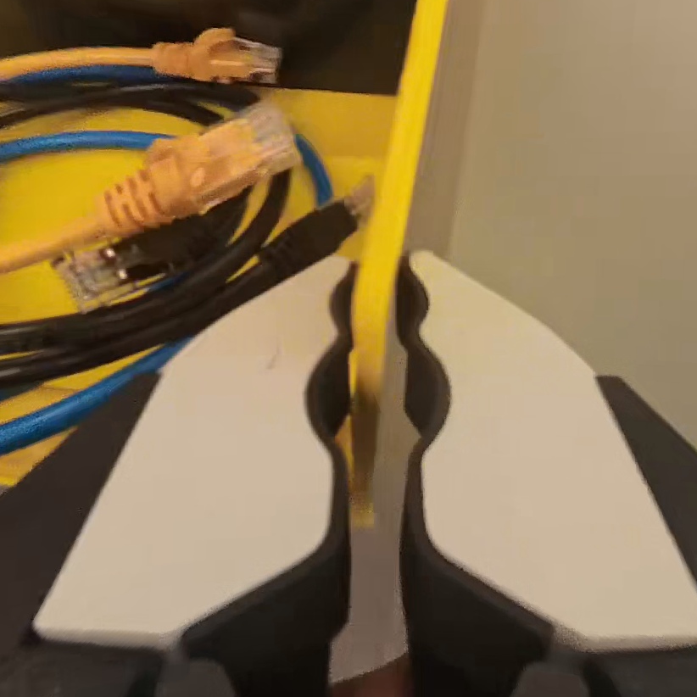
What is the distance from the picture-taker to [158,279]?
0.15m

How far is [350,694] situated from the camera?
0.17m

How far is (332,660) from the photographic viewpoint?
0.17 meters

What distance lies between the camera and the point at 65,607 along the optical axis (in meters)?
0.07

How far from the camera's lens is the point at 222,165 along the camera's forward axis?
125 millimetres

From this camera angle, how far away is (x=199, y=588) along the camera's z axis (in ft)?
0.23

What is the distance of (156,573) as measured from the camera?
70mm

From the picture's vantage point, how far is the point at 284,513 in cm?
7.6

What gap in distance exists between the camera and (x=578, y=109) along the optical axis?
0.23 m
